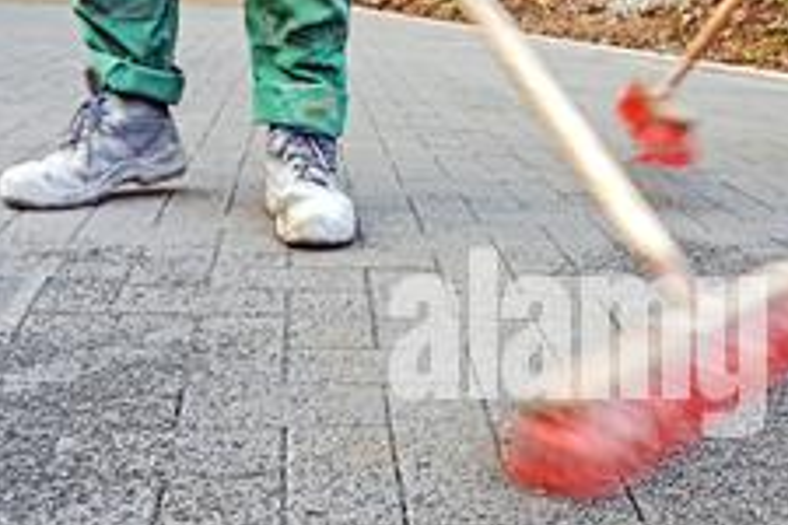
| distance between the grey work shoe at pixel (99, 159) and the shoe sole at pixel (99, 190) | 0.04 metres |
| Euclidean distance the surface at (285, 120) to the surface at (292, 68) | 0.07 metres |
| sensor-to-grey work shoe at pixel (99, 159) distance | 2.81 metres |
| the surface at (131, 145) depth estimate | 2.83 metres |
| the shoe sole at pixel (99, 190) distance to camera | 2.81 metres |
